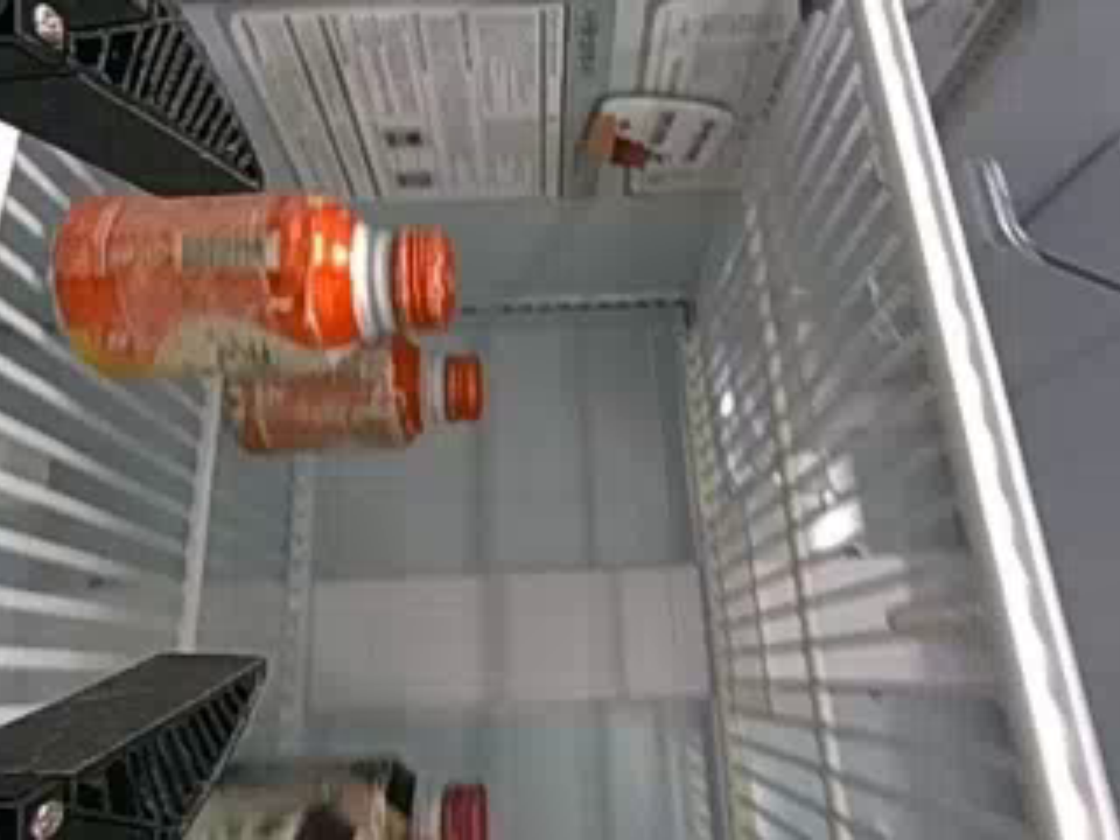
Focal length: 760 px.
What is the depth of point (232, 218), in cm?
24.9
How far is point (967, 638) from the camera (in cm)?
21.7
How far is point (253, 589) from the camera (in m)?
0.46
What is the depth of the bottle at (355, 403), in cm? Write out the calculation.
Real size ~ 13.2 cm
Edges: (234, 436), (481, 370)
Size in pixels = sqrt((481 - 234)**2 + (436 - 370)**2) = 256 px
Distance from the camera = focal length * real size / size in pixels = 760 * 13.2 / 256 = 39.2 cm
